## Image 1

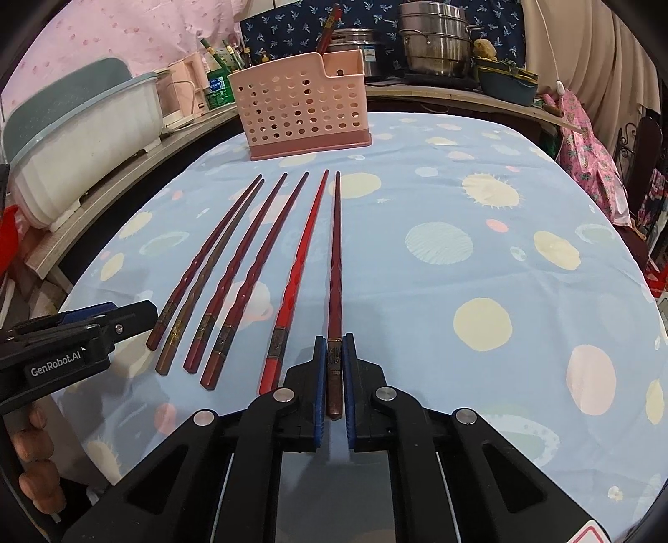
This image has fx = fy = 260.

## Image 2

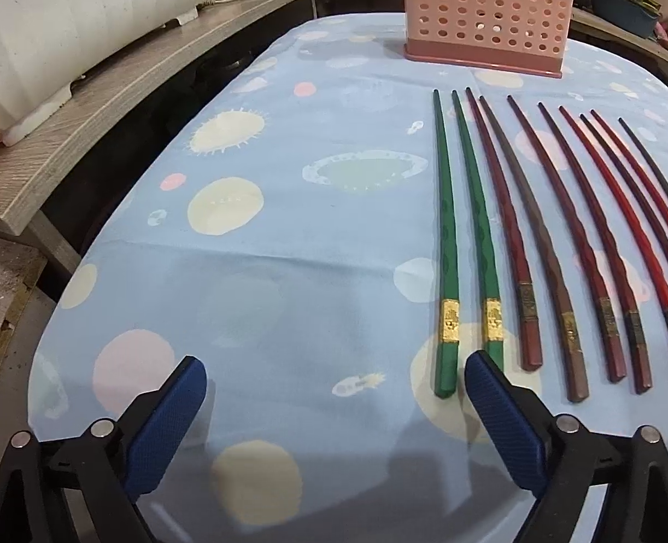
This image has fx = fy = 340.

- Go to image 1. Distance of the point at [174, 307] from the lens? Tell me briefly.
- Close to 16.4 centimeters.
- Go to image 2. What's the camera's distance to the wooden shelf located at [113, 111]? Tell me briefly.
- The wooden shelf located at [113, 111] sits about 18.6 centimeters away.
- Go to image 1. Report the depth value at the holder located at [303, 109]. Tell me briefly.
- 28.7 centimeters or so.
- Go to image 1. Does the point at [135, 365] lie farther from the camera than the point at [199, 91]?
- No
